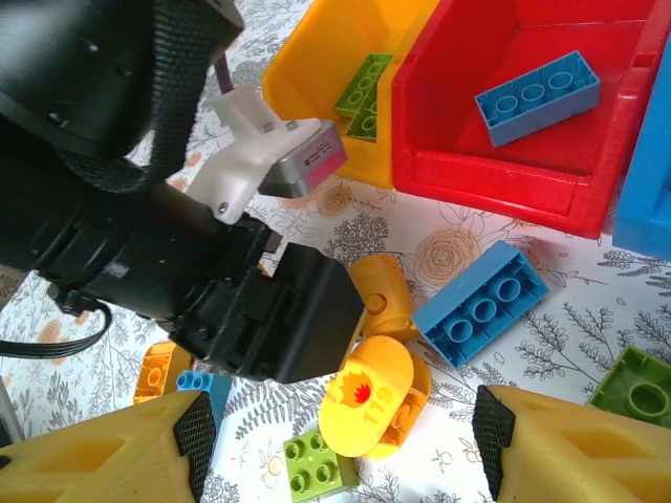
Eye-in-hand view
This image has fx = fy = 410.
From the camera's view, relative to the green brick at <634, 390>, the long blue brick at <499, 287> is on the left.
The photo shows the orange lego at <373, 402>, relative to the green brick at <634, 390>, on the left.
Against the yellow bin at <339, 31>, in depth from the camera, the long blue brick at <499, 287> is closer.
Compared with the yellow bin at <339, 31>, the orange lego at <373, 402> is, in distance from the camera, closer.
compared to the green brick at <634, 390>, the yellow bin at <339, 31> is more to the left in this shot.
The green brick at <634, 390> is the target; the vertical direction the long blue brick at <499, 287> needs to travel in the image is down.
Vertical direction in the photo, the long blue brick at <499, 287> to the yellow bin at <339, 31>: up.
